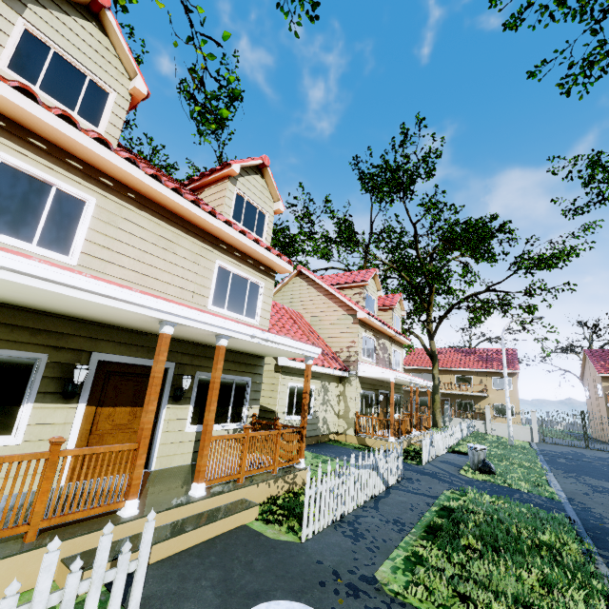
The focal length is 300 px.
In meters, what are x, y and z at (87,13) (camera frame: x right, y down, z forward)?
(-4.29, -5.74, 6.01)

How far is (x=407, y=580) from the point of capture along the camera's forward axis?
4.25 m

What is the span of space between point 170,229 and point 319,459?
8.73 metres

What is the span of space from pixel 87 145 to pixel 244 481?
23.0ft

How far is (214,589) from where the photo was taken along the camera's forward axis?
3664 mm

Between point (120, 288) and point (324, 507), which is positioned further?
point (324, 507)

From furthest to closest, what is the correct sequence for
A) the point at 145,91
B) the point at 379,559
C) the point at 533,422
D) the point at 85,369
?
the point at 533,422
the point at 145,91
the point at 85,369
the point at 379,559

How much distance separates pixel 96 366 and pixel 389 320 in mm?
17922

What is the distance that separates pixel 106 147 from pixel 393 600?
837 centimetres

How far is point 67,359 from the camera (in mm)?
5336

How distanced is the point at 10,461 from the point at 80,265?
3.46m

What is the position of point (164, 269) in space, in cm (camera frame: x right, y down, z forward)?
(-322, -80, 698)

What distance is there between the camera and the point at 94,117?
6.04m

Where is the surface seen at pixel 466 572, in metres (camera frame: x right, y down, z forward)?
(2.41, 3.98, 4.52)

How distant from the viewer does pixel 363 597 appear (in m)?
3.79

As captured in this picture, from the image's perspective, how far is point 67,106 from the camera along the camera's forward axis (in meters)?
5.66

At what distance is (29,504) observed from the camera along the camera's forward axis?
433cm

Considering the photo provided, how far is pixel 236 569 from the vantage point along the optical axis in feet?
13.4

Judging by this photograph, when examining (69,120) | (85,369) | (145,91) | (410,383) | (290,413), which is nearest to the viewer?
(85,369)

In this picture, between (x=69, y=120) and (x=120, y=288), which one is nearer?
(x=120, y=288)

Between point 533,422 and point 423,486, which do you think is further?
point 533,422

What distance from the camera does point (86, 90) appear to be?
5945 millimetres

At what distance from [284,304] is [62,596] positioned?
16.9 meters
